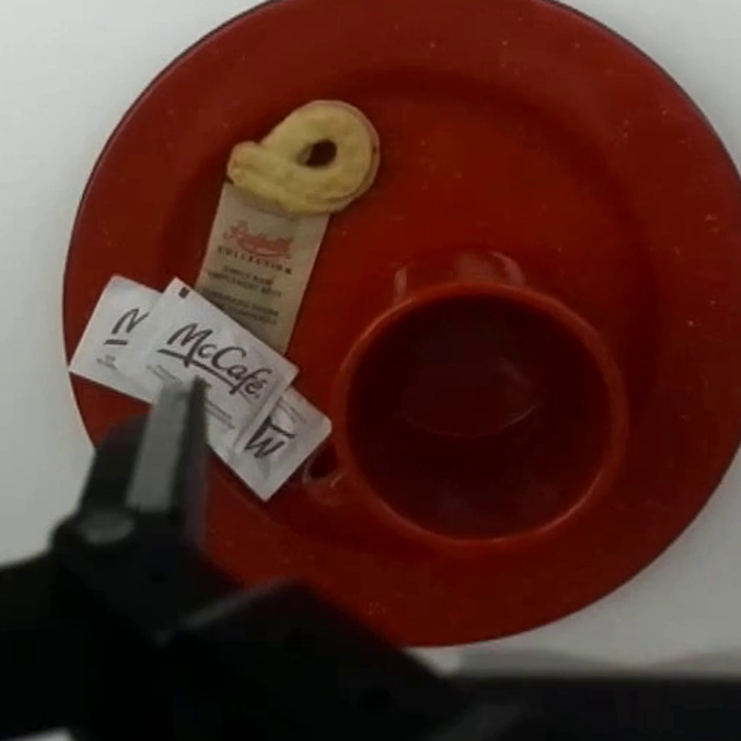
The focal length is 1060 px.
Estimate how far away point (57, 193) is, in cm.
42.2
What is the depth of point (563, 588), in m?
0.436
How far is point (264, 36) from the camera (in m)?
0.374
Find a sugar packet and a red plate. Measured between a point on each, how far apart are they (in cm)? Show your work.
Sugar packet: pixel (126, 300), depth ≈ 40.9 cm
Red plate: pixel (557, 165), depth ≈ 39.1 cm
Gap across the image ≈ 16.9 cm
Depth gap = 40.9 - 39.1 = 1.8 cm
Straight-line distance = sqrt(gap across the image^2 + depth gap^2) = sqrt(16.9^2 + 1.8^2) = 17.0 cm
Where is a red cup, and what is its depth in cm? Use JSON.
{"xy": [481, 387], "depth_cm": 42.0}
